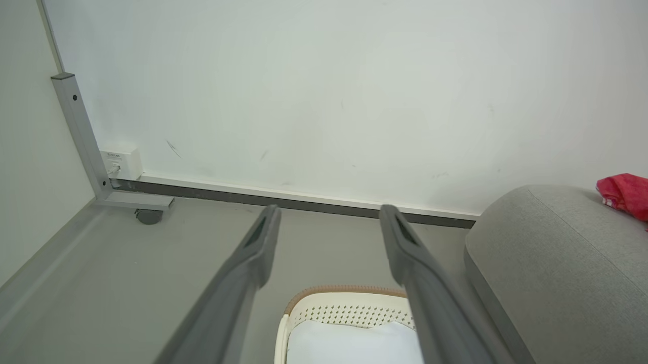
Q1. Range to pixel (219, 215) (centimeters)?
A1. 77.6 cm

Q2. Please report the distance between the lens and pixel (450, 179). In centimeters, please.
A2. 82.2 cm

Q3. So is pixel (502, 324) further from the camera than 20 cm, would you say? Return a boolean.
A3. True

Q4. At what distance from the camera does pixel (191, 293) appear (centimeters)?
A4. 55.9 cm

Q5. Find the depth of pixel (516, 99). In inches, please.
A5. 26.6 in

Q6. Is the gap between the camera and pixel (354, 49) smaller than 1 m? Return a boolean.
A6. True

